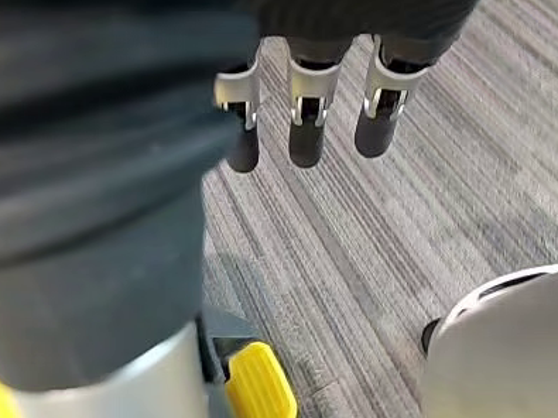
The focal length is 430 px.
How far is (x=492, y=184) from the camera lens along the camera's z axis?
0.578 m

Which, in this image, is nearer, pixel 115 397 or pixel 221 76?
pixel 115 397

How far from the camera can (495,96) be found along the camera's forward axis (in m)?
0.603

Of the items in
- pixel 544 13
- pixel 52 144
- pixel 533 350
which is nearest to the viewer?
pixel 52 144

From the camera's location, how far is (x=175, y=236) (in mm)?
61

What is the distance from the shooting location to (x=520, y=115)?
0.582m

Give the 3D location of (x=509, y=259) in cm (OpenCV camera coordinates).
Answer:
(29.2, 6.3, 54.7)

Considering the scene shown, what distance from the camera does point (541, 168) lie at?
555mm

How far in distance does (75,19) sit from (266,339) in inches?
26.36

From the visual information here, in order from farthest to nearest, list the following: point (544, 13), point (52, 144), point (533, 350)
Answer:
point (544, 13) > point (533, 350) > point (52, 144)

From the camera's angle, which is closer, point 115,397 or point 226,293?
point 115,397

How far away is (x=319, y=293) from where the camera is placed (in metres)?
0.654

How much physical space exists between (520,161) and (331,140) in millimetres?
280

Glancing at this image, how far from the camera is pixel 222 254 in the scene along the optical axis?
756mm

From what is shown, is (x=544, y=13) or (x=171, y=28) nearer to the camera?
(x=171, y=28)

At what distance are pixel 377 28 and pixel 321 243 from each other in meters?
0.607

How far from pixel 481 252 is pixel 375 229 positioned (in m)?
0.145

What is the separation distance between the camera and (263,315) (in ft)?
2.257

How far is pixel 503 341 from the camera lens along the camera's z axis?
0.098 meters

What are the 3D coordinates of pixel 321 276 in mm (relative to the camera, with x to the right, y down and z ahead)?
(64, 102, 659)

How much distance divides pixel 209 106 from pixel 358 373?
1.965 feet

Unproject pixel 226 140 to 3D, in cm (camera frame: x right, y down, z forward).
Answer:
(-0.8, -1.1, 6.5)
